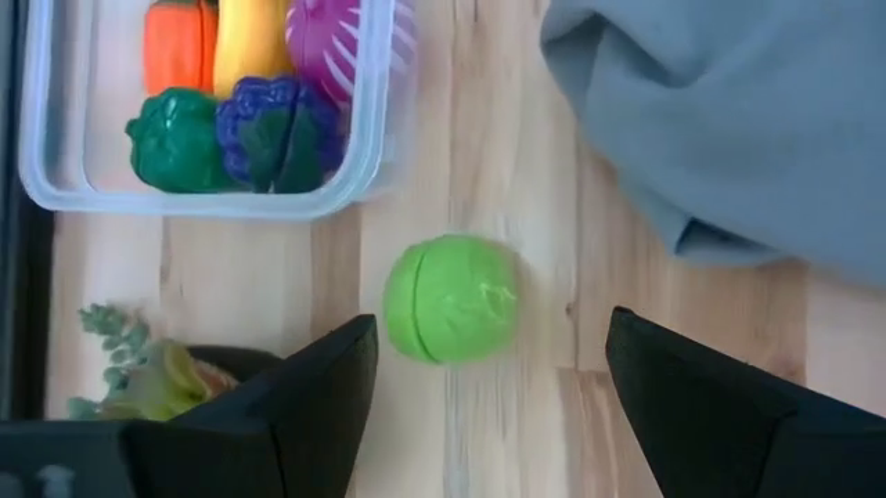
[INFO] true width of the green ball seen at (450, 299): 0.05 meters
